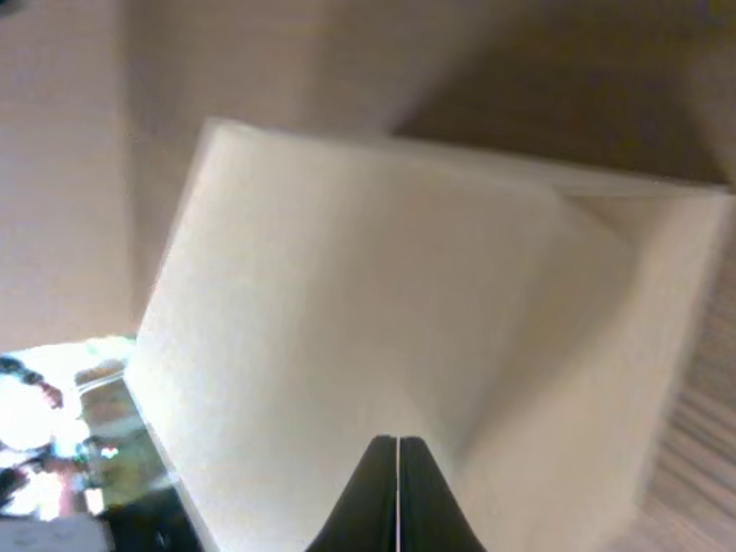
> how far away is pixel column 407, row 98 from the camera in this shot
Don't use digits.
twenty-eight centimetres
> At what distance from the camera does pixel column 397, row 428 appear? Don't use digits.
thirteen centimetres
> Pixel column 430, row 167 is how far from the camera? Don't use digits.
fourteen centimetres
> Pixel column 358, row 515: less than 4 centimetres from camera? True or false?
false
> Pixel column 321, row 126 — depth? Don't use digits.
thirty-six centimetres
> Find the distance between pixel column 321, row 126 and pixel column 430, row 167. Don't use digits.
twenty-four centimetres
